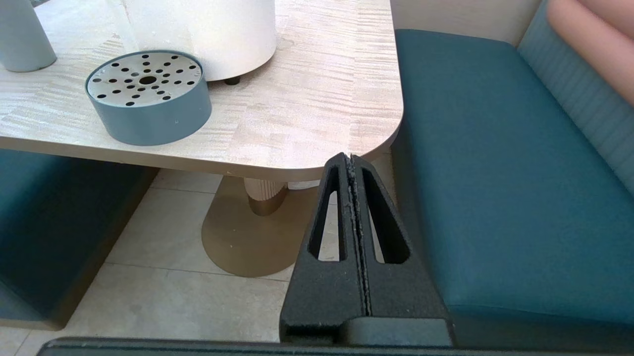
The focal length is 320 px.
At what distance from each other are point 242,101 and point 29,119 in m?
0.250

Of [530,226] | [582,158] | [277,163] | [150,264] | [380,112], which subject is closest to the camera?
[277,163]

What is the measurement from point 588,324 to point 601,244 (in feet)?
0.602

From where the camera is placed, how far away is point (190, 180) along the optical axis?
4.175 ft

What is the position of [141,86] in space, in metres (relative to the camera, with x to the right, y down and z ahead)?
(-0.181, -0.094, 0.323)

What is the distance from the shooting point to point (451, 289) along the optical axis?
1.925ft

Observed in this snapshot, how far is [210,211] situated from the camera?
117.5 centimetres

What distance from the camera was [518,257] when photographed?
628mm

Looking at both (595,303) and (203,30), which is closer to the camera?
(203,30)

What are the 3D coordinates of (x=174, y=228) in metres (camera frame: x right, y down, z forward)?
(-0.508, 0.178, 1.116)

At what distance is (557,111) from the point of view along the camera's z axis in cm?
99.2

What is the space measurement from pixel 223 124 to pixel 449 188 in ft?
1.900

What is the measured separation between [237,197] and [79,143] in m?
0.892

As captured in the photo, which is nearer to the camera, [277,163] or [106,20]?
[277,163]

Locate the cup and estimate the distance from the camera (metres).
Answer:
(22, 34), 0.411 metres

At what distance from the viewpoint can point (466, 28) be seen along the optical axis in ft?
4.907

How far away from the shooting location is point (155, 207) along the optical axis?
3.850 ft

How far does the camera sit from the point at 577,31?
1078 millimetres
